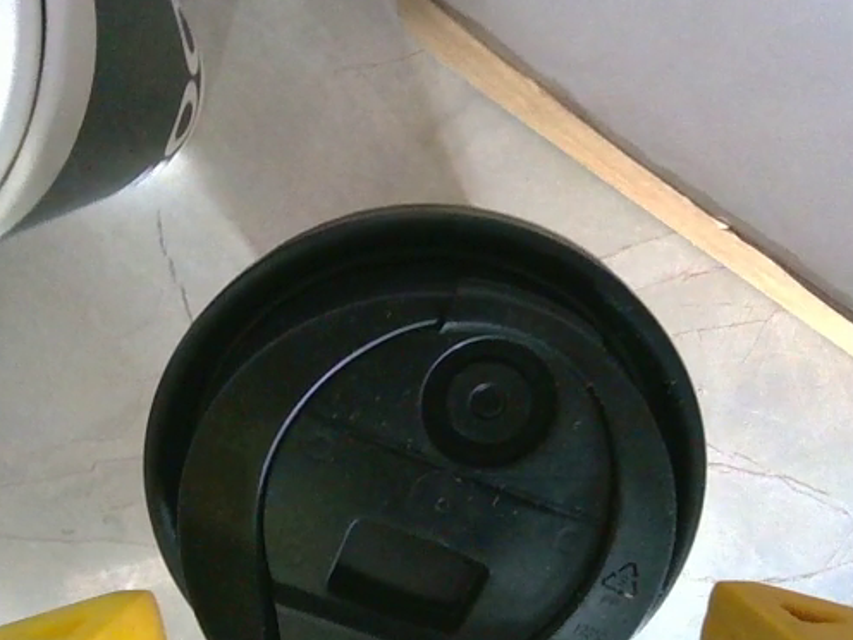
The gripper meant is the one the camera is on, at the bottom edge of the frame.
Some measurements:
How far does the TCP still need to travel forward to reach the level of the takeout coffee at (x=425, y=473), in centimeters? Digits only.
0.9
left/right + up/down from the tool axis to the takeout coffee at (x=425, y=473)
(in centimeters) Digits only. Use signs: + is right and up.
[-0.1, 1.9]
